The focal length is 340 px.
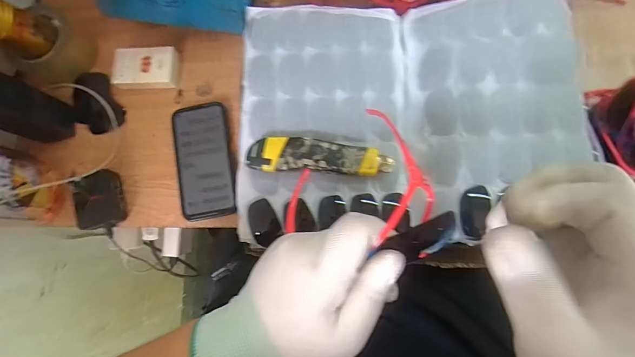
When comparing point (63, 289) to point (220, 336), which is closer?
point (220, 336)

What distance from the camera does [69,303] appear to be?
62.9cm

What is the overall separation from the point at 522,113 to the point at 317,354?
13.48 inches

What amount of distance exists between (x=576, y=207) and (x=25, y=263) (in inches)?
28.82

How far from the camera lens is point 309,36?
1.346 feet

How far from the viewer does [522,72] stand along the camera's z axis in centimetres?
38.2

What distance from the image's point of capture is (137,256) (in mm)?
565

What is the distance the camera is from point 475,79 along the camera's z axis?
0.383 metres

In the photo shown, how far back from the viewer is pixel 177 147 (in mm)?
484

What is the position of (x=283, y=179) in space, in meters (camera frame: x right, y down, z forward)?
(-0.039, 0.002, 0.384)

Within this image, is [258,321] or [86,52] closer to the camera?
[258,321]

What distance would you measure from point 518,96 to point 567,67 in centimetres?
5.9

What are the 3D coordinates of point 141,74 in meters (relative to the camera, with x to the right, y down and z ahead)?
(-0.260, -0.154, 0.496)

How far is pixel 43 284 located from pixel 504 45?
79.5cm

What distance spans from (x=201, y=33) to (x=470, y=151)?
1.425 feet

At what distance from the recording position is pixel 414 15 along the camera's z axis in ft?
1.342

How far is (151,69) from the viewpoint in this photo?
49.8 cm

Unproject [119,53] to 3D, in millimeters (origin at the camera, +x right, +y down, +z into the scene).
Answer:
(-293, -185, 498)

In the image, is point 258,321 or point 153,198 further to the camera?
point 153,198

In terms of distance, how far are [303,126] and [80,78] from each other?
1.308 feet

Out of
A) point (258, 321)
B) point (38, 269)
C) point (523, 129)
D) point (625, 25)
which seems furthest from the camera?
point (38, 269)

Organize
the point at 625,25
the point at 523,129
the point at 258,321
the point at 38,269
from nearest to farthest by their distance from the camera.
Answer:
the point at 258,321 < the point at 523,129 < the point at 625,25 < the point at 38,269

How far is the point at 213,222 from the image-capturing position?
0.474 metres
